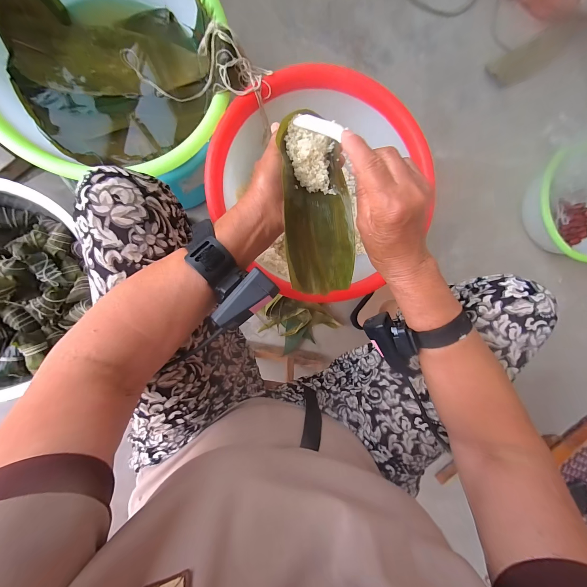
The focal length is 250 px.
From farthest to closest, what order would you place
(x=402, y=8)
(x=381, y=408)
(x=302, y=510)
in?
(x=402, y=8) → (x=381, y=408) → (x=302, y=510)

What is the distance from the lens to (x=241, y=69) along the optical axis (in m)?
0.394

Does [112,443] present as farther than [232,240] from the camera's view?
No

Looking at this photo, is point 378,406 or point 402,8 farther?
point 402,8

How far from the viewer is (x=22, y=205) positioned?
60.4 centimetres

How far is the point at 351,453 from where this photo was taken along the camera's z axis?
31.1 cm

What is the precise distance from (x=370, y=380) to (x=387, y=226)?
25.9 centimetres

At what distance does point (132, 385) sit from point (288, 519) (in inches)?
6.51

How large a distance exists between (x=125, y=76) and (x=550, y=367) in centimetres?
189.1

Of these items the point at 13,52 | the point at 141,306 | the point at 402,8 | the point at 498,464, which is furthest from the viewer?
the point at 402,8

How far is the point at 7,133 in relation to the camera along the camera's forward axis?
350mm

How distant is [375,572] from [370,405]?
0.222 m

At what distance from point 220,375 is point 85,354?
176mm

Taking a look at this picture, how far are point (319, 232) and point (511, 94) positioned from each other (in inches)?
44.06

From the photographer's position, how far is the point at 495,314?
304mm

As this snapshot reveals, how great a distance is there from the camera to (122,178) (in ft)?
0.828

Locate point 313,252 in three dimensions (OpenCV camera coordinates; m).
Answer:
(0.023, -0.046, 0.284)

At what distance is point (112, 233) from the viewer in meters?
0.246

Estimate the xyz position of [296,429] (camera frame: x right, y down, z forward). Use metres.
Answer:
(0.004, 0.160, 0.297)

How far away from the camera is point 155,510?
159 mm

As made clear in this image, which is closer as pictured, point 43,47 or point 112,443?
point 112,443

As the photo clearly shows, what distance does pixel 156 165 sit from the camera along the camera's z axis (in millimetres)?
369

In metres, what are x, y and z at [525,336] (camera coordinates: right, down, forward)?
(0.273, 0.050, 0.295)
